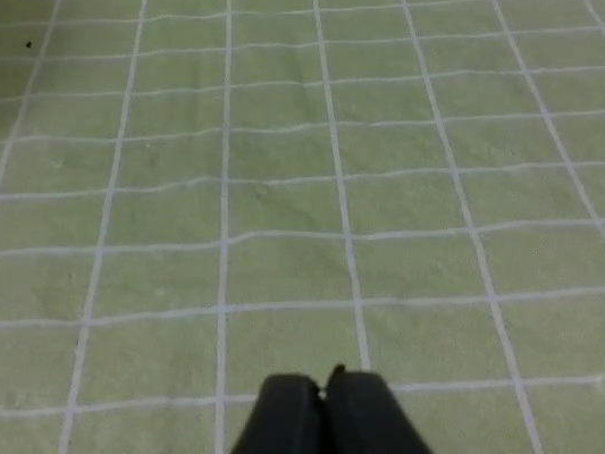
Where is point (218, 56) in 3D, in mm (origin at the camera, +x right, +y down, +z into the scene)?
(-43, -87, 520)

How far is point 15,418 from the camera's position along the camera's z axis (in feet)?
1.072

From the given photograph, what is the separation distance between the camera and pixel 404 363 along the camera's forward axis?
0.345 m

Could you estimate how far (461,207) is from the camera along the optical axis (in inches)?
16.34

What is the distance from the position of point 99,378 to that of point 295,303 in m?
0.074

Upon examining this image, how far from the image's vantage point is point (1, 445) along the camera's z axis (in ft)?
1.043

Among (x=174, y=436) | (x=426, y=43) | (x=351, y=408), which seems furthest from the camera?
(x=426, y=43)

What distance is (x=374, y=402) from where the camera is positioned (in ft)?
0.351

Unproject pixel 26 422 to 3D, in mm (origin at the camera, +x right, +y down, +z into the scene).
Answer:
(-86, 61, 325)

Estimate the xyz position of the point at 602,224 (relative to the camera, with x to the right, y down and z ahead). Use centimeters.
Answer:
(11.7, -0.1, 40.5)

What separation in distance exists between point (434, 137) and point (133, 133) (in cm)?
13.5

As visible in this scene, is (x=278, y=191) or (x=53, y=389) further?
(x=278, y=191)

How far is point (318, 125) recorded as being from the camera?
46.6 centimetres

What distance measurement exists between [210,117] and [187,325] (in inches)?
5.53

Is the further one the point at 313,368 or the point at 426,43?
the point at 426,43

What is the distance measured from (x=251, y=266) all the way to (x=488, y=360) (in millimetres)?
95

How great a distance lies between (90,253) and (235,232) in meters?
0.056

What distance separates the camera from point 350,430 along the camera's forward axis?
10.0cm

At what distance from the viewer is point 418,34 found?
0.534 m

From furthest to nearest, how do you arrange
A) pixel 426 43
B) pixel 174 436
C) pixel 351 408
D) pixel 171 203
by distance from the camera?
pixel 426 43 → pixel 171 203 → pixel 174 436 → pixel 351 408

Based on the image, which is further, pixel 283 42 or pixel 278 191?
pixel 283 42

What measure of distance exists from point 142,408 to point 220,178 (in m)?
0.130

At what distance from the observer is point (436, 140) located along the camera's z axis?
45.4cm
